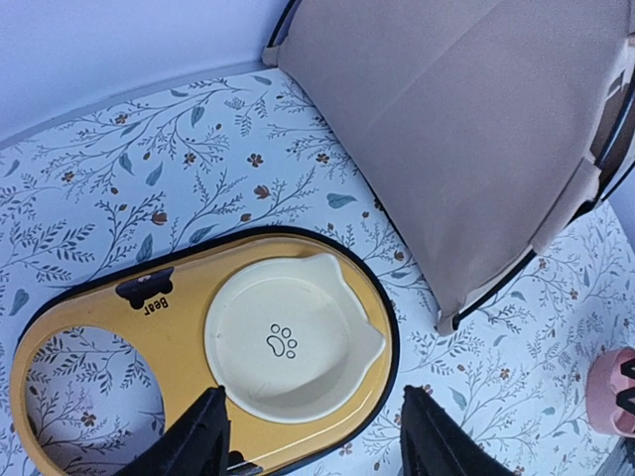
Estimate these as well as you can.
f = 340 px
Is the yellow feeder at <180, 338> lost if only the left half of the frame is kept?
A: yes B: no
B
If you guide a person sharing the camera's view toward the yellow feeder at <180, 338> by clock directions, with 12 straight ahead, is it closer to 3 o'clock or 9 o'clock?
A: 3 o'clock B: 9 o'clock
B
